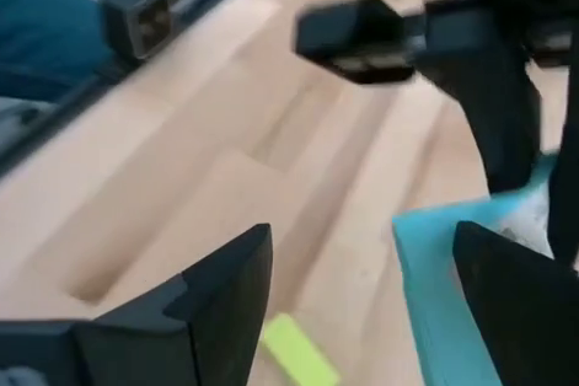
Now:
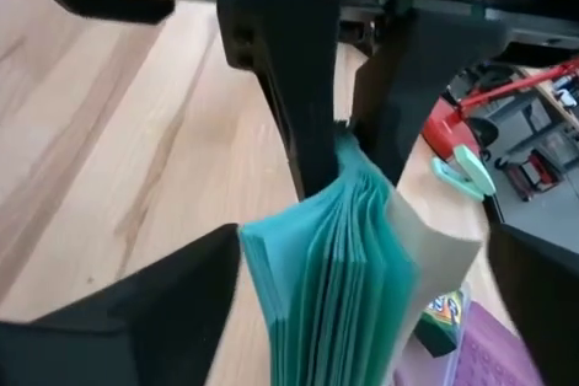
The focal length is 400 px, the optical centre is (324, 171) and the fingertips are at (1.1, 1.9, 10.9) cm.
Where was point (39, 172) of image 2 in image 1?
[328, 181]
